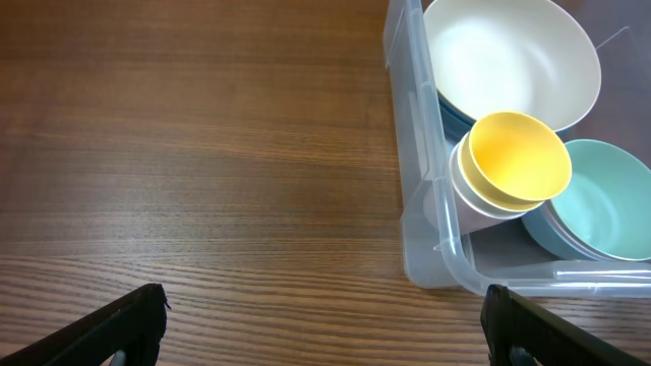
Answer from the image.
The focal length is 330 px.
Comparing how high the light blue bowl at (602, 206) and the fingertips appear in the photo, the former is higher.
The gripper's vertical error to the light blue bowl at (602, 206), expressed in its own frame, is 0.10 m down.
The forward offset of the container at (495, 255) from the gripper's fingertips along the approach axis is 0.20 m.
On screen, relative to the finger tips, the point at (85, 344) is lower.
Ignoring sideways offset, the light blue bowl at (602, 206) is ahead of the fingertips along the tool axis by 0.23 m.
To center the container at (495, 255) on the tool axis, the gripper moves 0.18 m to the right and 0.14 m down.
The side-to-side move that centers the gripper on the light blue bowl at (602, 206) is 0.29 m to the right.
